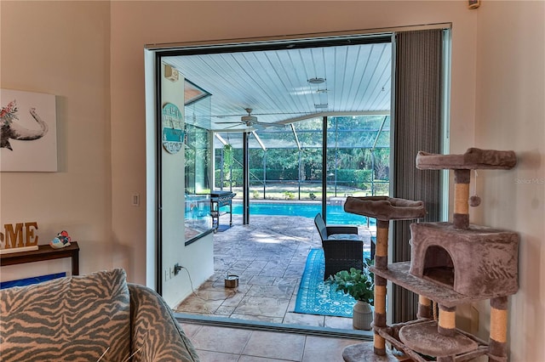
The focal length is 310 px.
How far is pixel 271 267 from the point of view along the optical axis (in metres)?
4.29

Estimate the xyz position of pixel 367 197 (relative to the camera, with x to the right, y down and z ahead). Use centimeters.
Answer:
(60, 10, 193)

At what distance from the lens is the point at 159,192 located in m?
2.62

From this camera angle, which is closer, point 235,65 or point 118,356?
point 118,356

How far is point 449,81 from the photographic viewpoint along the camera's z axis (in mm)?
2004

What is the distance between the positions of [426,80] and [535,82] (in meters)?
0.74

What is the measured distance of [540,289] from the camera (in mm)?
1318

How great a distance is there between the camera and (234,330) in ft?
7.63

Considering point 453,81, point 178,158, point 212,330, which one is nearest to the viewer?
point 453,81

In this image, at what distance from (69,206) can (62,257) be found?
1.38 feet

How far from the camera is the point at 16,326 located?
1074mm

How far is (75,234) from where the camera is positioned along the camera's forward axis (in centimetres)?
247

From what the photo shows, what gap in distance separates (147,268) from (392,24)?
2.59 meters

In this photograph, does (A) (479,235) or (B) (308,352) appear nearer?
(A) (479,235)

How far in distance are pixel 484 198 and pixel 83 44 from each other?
3091 mm

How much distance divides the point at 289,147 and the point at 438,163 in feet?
26.0

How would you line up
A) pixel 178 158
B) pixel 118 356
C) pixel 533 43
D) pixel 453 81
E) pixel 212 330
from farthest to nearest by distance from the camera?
1. pixel 178 158
2. pixel 212 330
3. pixel 453 81
4. pixel 533 43
5. pixel 118 356

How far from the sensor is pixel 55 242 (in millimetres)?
2232

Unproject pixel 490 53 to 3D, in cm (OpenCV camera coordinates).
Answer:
(126, -74, 176)

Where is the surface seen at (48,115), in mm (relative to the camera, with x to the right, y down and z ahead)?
(-1707, -504, 2334)

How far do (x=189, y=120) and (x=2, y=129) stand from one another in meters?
1.63

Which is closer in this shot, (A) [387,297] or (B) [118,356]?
(B) [118,356]

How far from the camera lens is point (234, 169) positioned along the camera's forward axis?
946 cm
